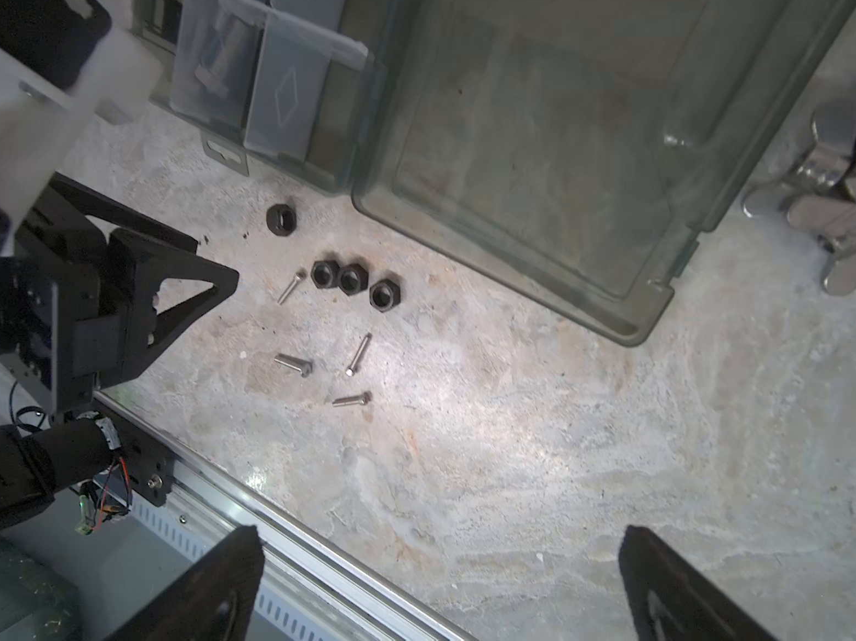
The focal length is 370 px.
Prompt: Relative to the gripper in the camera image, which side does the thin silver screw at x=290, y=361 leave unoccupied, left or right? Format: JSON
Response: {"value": "right"}

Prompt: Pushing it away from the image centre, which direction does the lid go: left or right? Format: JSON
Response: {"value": "right"}

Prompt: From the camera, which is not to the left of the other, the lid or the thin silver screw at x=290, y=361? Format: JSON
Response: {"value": "the lid"}

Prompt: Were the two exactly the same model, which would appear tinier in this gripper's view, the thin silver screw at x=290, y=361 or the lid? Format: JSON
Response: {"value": "the thin silver screw"}

